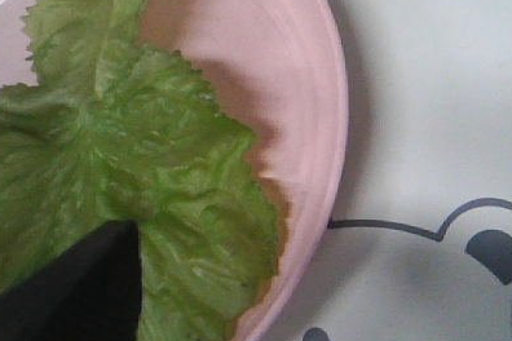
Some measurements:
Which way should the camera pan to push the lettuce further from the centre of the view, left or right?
right
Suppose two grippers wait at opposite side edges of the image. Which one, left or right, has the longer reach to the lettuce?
right
